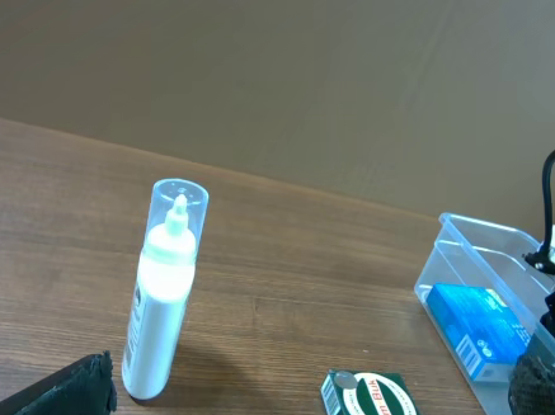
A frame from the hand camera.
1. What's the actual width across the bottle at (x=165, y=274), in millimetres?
27 millimetres
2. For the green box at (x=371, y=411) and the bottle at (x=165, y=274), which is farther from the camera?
The green box
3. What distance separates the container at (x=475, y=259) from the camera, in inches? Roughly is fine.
16 inches
